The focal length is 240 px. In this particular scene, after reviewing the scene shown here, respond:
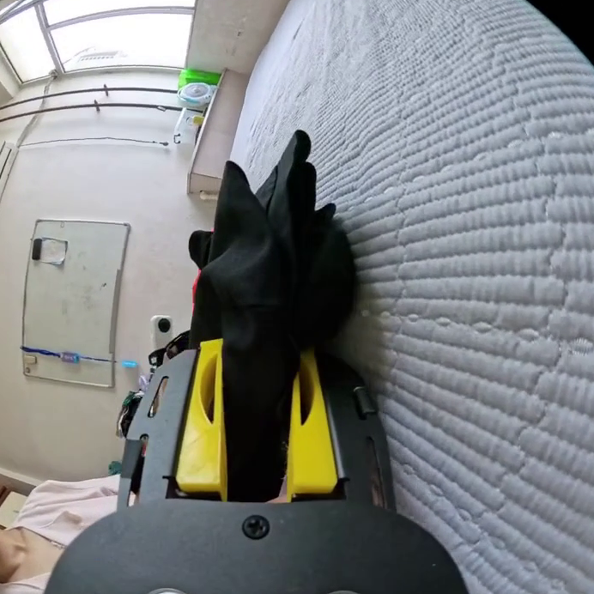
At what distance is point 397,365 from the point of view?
0.082m

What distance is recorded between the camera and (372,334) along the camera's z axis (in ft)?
0.313

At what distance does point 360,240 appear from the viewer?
11.2cm

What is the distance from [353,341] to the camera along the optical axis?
4.12 inches

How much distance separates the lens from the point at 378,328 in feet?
0.305

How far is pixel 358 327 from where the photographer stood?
105 millimetres

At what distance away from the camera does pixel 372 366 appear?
3.60 inches
